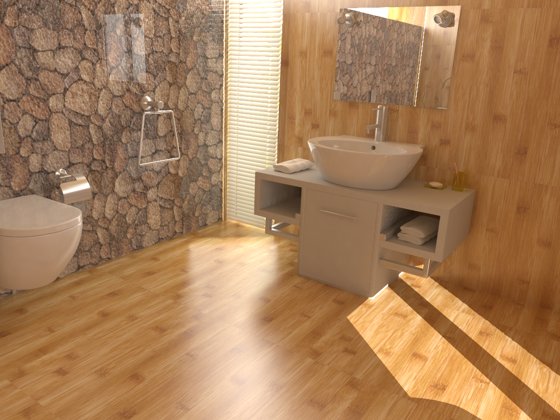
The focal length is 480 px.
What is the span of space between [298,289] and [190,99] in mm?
1448

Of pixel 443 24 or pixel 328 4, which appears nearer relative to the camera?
pixel 443 24

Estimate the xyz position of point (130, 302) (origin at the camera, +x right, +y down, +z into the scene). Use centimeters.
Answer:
(-75, 47, 245)

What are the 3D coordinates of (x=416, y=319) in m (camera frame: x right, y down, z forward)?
(0.68, 0.54, 2.41)

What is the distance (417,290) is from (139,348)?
1.53 m

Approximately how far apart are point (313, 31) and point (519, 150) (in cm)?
139

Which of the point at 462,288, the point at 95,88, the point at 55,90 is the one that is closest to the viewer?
the point at 55,90

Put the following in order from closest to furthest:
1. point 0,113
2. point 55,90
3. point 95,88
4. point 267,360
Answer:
1. point 267,360
2. point 0,113
3. point 55,90
4. point 95,88

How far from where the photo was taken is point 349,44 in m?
2.87

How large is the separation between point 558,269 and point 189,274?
6.50 feet

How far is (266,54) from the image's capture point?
323 cm

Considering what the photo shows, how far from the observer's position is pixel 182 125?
10.4 ft

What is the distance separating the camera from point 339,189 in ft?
8.41

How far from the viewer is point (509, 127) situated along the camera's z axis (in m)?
2.48

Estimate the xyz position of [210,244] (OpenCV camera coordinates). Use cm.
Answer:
(-47, 23, 326)

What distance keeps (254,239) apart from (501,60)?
187 cm

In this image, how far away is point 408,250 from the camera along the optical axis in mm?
2414

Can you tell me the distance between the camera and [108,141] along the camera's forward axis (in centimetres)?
273

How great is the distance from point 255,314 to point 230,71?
1825 millimetres

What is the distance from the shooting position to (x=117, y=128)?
277 cm

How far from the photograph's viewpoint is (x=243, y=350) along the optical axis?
2.09 m

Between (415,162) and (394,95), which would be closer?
(415,162)

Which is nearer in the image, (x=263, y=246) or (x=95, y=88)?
(x=95, y=88)
